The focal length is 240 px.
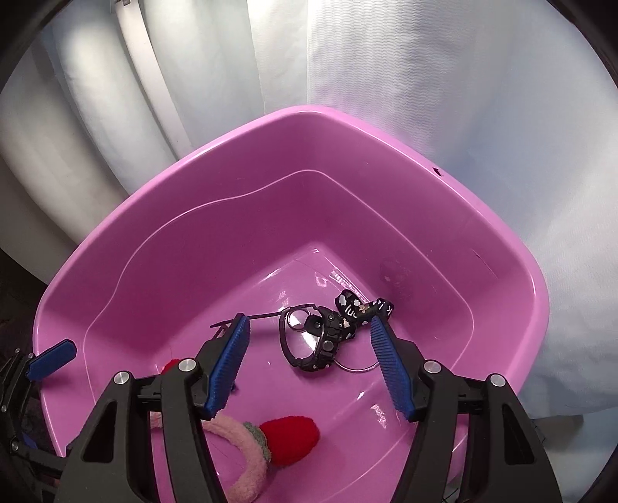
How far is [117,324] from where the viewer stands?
18.8cm

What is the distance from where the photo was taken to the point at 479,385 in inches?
2.48

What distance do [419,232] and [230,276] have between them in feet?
0.695

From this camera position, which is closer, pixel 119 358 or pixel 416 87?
pixel 416 87

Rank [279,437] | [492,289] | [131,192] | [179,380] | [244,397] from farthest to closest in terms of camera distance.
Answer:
[131,192] → [244,397] → [279,437] → [492,289] → [179,380]

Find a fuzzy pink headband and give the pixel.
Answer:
(243, 457)

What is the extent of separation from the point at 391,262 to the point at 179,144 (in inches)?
13.29

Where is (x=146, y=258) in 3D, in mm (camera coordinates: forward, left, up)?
(179, 149, 6)

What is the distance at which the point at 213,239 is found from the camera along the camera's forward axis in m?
0.219

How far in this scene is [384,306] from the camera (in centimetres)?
23.7

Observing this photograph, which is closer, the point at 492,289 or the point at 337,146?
the point at 492,289

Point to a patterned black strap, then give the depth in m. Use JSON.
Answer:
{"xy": [363, 308], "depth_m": 0.247}

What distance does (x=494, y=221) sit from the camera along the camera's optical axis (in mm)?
107

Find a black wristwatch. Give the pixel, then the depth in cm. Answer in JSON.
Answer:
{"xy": [321, 344], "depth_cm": 22.2}

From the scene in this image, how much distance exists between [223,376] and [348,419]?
7.72 inches

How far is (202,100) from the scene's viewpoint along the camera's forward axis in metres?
0.251

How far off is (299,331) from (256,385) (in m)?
0.082

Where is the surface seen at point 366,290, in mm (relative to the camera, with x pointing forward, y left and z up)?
(282, -69, -31)

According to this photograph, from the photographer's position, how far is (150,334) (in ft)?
0.769

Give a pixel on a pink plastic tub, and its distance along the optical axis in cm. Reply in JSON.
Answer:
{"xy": [502, 248], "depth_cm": 10.4}

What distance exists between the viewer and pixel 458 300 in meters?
0.154
